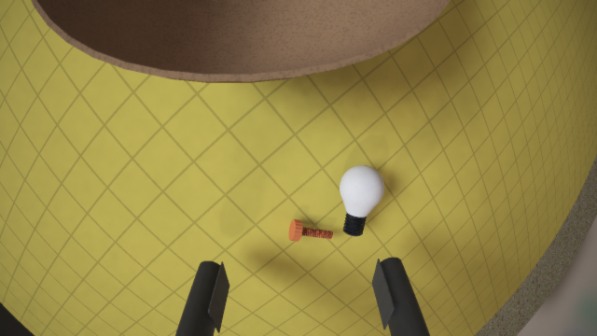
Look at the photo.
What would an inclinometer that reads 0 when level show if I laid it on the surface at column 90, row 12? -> 68°.
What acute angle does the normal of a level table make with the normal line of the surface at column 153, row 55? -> 67°.
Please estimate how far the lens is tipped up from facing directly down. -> 19°.
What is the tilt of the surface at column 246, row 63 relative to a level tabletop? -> 62°.
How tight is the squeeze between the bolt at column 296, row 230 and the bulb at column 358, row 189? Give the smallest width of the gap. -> 0.6 cm.
